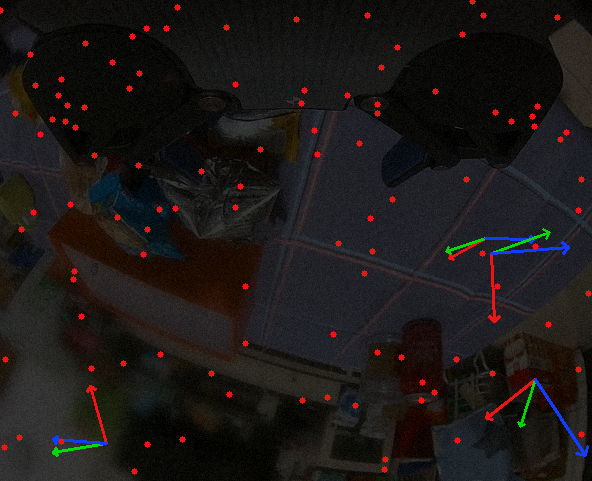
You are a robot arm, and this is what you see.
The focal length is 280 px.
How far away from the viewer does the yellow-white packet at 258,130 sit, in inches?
7.7 in
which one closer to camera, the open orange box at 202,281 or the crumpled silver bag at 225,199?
the crumpled silver bag
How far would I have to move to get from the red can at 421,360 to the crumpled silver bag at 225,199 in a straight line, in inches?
12.7 in
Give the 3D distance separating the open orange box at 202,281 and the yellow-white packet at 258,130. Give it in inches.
6.4 in
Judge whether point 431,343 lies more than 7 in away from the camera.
yes
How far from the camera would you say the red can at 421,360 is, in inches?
12.8 in
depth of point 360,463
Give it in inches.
50.1 in
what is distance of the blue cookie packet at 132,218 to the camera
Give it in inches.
7.3 in
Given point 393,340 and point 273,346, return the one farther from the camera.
point 273,346
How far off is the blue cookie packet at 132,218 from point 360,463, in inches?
71.2 in
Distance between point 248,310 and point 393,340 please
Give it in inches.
9.2 in
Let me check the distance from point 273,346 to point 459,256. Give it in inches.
16.3 in
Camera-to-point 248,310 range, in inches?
15.2 in
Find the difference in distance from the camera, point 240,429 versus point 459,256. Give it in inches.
46.1 in
